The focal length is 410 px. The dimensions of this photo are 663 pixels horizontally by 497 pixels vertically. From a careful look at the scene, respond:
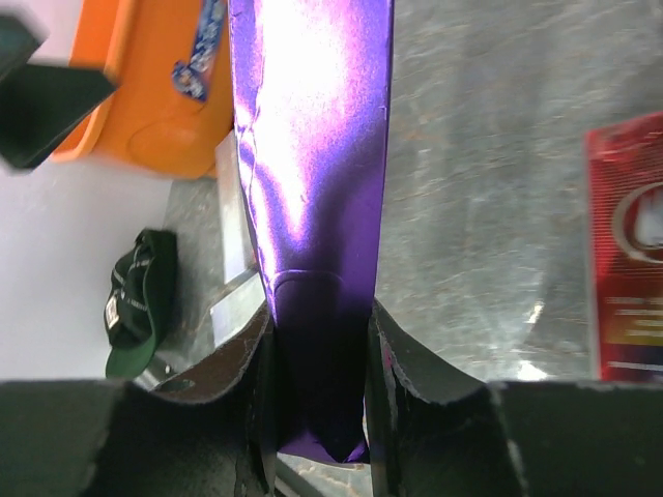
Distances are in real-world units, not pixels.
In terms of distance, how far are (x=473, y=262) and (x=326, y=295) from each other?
0.18 meters

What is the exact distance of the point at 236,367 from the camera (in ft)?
0.27

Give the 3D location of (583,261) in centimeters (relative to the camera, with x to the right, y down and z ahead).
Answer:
(13.9, 0.7, 21.9)

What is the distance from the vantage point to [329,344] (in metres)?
0.12

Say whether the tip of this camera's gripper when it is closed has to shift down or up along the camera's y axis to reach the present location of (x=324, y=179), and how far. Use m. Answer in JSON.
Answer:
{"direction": "up", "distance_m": 0.039}

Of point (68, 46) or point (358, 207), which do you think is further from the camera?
point (68, 46)

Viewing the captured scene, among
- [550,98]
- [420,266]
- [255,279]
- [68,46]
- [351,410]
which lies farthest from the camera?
[68,46]

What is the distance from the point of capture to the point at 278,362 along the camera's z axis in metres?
0.10

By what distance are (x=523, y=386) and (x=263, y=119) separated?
0.291 feet

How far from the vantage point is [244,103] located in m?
0.10

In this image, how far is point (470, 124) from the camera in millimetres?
284

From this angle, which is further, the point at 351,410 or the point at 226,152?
the point at 226,152

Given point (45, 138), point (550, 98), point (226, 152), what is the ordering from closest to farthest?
point (45, 138), point (550, 98), point (226, 152)

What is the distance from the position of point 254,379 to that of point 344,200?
2.02 inches

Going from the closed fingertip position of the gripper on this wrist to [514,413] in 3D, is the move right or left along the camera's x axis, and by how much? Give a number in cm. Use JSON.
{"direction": "right", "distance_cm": 1.7}

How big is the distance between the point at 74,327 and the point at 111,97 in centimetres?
44.5

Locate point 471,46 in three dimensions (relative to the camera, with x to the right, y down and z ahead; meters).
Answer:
(0.104, -0.149, 0.294)

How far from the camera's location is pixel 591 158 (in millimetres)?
188

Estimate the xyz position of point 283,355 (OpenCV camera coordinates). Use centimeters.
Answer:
(-1.2, 2.7, 10.4)

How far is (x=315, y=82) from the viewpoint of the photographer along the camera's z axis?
99mm

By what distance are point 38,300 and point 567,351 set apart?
71.6cm

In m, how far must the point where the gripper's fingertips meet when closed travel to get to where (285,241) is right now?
0.05

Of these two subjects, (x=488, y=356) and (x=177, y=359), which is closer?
(x=488, y=356)

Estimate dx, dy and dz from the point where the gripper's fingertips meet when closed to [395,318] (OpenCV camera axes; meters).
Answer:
(0.051, 0.031, 0.154)

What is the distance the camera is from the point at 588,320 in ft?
0.70

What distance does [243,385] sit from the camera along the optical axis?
7.2cm

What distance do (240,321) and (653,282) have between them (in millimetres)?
311
